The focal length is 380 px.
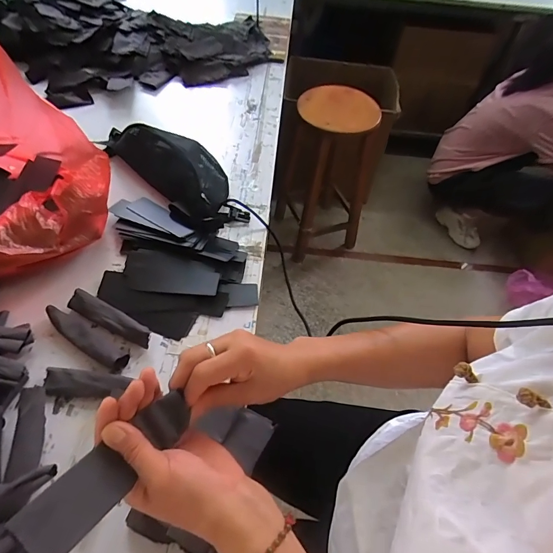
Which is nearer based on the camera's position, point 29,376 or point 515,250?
point 29,376

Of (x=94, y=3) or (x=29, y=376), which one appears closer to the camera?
(x=29, y=376)

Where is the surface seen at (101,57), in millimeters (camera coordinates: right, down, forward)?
(-447, -557, 961)

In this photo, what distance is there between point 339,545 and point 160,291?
429 mm

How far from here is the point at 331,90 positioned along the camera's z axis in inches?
51.45

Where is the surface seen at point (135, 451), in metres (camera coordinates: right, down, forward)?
(-0.113, 0.140, 0.301)

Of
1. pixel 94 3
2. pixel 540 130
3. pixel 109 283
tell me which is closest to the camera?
pixel 109 283

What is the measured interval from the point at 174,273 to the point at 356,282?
112.4cm

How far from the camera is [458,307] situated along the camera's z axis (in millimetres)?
1716

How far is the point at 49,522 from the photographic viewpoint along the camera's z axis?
267 mm

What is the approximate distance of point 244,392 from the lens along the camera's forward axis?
349 mm

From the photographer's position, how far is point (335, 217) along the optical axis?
75.31 inches

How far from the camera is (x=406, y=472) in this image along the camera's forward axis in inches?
14.66

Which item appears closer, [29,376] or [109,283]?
[29,376]

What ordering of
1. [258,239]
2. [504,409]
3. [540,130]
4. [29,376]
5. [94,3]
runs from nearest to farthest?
1. [504,409]
2. [29,376]
3. [258,239]
4. [94,3]
5. [540,130]

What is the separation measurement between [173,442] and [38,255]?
1.304 ft

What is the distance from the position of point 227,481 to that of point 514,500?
20.5cm

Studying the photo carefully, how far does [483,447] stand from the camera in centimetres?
26.2

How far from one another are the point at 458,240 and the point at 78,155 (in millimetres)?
1649

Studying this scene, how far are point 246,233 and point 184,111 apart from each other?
40.1 cm

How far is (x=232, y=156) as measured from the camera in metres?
0.85

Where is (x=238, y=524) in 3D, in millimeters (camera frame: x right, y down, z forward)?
(-29, 192, 292)

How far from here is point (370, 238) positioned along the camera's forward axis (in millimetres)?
1780
